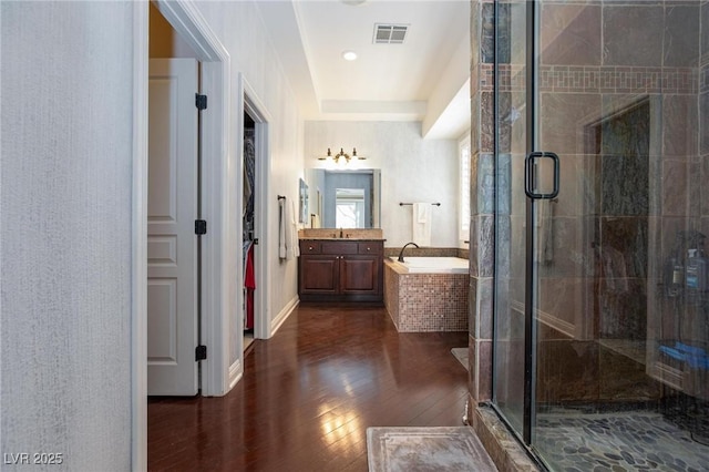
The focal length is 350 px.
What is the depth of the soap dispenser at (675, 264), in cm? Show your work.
Endpoints: (677, 235), (674, 297)
Physical size ≈ 31.4 cm
Size in pixels = √((677 − 674)² + (297 − 235)²) = 62 px
Distance = focal length × physical size ÷ size in pixels = 350 × 31.4 ÷ 62 = 177.3 cm
